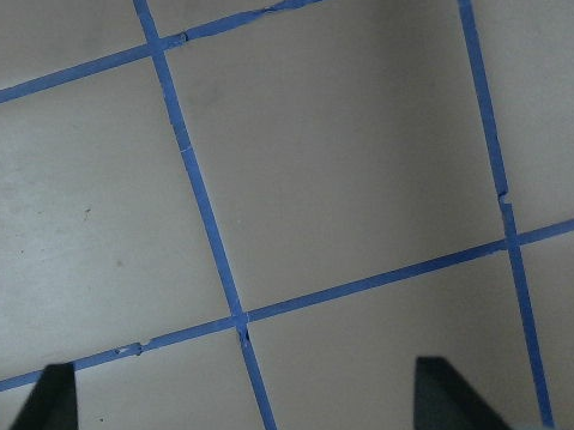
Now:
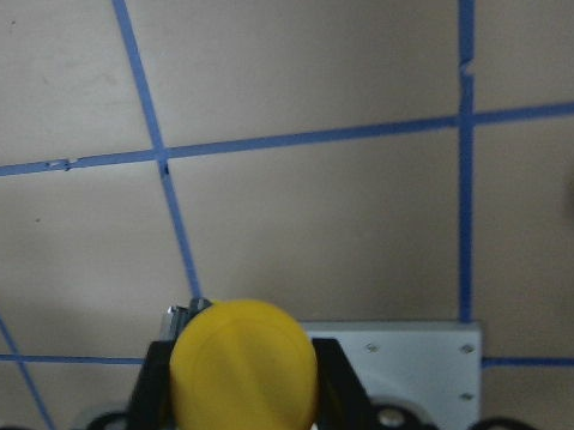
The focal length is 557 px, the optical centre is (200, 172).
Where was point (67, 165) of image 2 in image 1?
[139, 349]
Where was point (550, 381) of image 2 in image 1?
out of view
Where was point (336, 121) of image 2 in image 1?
[403, 260]
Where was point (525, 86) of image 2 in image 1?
[553, 206]
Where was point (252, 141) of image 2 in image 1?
[328, 292]
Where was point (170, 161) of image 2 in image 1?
[250, 325]
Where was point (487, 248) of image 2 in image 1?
[552, 357]
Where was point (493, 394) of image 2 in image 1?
out of view
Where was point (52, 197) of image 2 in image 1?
[119, 388]
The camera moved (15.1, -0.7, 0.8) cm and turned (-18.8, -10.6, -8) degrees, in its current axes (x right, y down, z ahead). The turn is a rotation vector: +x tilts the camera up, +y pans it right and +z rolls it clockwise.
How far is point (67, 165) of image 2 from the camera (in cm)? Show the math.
In image 1: (139, 349)
Lens distortion: small
With the camera's turn undone = (139, 349) rotated by (18.8, 10.6, 8) degrees = (233, 158)
Shift in x = 233 - 67 = 166 px
Pixels from centre = 233 - 200 = 33 px
Depth = (focal length * move right - pixels from centre * move ahead) / shift = (557 * 15.1 - 33 * 0.8) / 166 = (8410.7 - 26.4) / 166 = 8384.3 / 166 = 50.5 cm
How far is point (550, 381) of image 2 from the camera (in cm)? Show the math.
In image 1: out of view, so can't triangulate
Depth: about 50.2 cm
